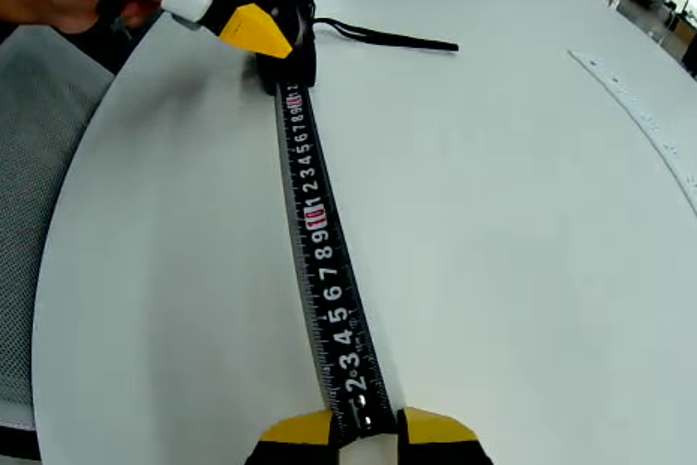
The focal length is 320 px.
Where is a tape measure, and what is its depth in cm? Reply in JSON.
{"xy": [344, 354], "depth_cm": 11.6}
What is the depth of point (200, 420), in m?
0.12
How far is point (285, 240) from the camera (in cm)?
16.2
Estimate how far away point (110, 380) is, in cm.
12.7
